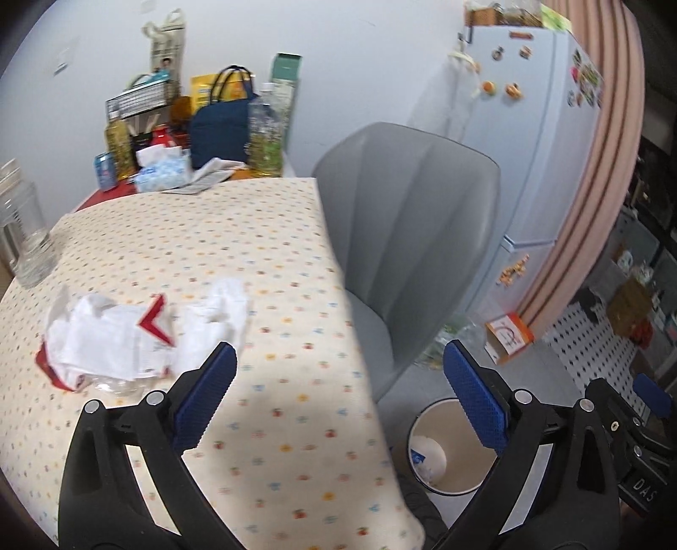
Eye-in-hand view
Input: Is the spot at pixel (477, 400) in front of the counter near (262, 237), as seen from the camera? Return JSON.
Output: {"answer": true}
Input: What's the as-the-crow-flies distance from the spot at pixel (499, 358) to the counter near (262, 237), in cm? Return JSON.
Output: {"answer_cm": 122}
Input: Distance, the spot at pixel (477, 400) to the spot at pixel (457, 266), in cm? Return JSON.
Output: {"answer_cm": 39}
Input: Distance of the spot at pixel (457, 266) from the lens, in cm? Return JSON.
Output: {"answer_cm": 43}
